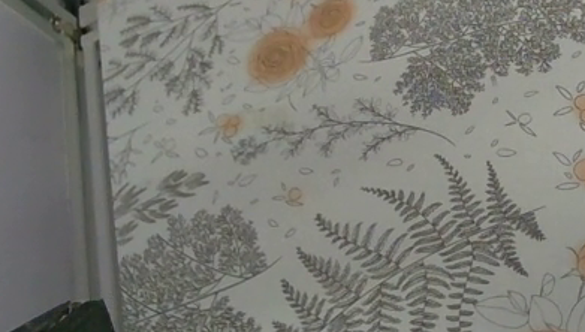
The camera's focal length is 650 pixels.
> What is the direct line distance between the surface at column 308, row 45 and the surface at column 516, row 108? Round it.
5 in
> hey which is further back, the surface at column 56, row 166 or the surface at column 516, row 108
the surface at column 56, row 166
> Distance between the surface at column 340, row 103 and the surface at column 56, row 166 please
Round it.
8 in
